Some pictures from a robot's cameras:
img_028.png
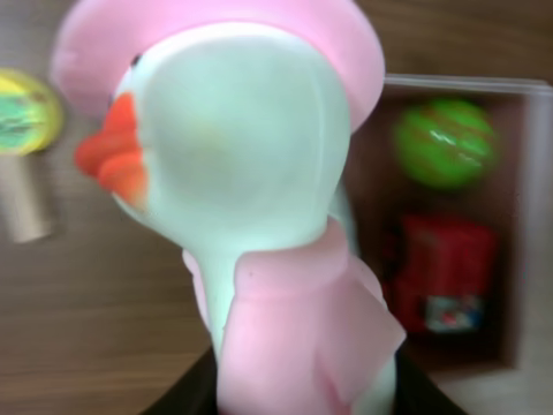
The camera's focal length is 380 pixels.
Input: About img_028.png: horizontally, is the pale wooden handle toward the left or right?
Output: Left.
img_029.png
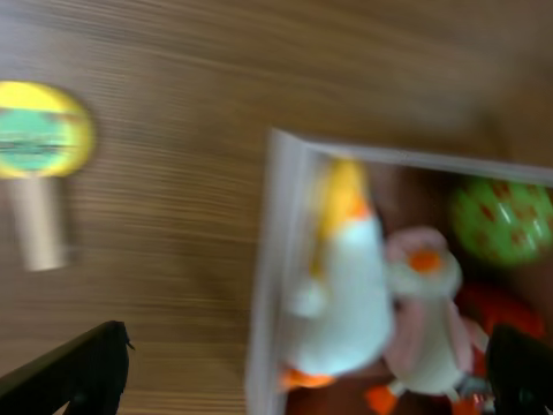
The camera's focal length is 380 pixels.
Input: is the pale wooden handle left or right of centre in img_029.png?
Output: Left.
